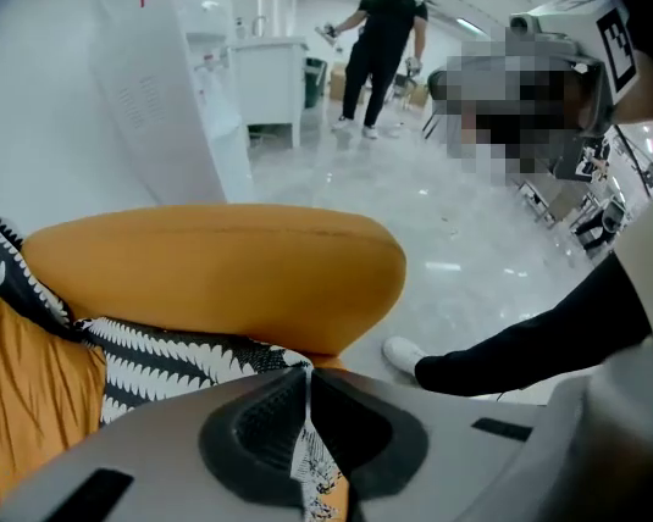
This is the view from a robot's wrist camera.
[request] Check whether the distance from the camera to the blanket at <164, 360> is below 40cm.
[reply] Yes
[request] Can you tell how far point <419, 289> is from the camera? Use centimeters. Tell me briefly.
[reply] About 77.6cm from the camera.
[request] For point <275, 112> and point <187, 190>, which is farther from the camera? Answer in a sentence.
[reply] Point <275, 112> is farther.
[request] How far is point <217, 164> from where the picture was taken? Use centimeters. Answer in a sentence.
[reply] It's about 46.2cm away.
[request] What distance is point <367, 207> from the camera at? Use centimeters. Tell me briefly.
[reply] 101.4cm.
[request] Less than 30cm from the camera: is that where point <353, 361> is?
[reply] No
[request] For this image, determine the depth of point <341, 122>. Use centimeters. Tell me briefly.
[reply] Looks like 173.8cm.
